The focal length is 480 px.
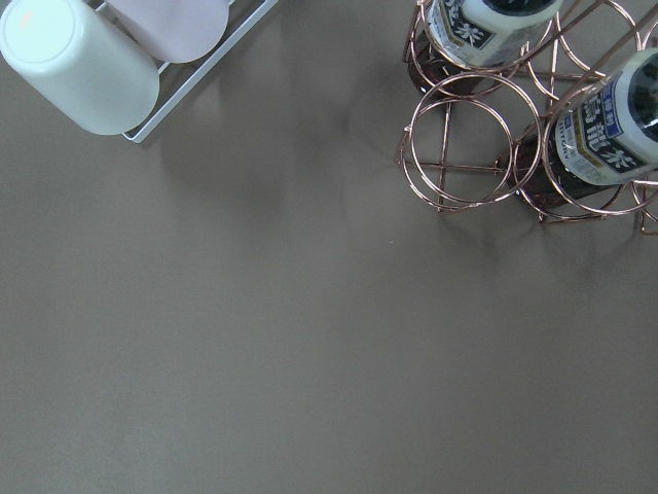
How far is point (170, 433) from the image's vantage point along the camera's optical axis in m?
0.448

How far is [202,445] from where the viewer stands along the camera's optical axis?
447mm

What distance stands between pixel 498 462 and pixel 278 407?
0.205 metres

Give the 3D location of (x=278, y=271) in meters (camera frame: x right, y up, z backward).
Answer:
(-0.047, -0.020, -0.441)

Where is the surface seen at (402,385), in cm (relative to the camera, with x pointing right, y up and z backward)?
(6.6, -12.3, -43.5)

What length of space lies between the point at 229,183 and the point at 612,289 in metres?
0.357

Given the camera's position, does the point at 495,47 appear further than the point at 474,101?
No

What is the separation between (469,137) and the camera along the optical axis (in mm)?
429

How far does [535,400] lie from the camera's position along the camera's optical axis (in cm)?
42.8

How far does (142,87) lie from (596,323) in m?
0.421

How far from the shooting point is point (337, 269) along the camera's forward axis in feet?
1.436

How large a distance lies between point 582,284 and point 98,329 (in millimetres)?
446

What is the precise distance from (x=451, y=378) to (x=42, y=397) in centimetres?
38.6

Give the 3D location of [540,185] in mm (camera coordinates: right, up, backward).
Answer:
(163, 50, -370)

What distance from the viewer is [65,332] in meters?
0.454

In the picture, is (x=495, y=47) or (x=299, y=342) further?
(x=299, y=342)

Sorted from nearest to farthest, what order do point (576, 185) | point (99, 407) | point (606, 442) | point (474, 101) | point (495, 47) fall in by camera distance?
point (495, 47) < point (576, 185) < point (474, 101) < point (606, 442) < point (99, 407)

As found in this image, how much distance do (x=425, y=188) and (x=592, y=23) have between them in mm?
207

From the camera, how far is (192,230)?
44.5 centimetres

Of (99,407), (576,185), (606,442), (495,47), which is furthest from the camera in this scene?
(99,407)

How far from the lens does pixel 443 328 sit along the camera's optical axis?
1.418 feet

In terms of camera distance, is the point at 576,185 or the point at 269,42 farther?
the point at 269,42

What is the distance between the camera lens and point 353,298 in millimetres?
437
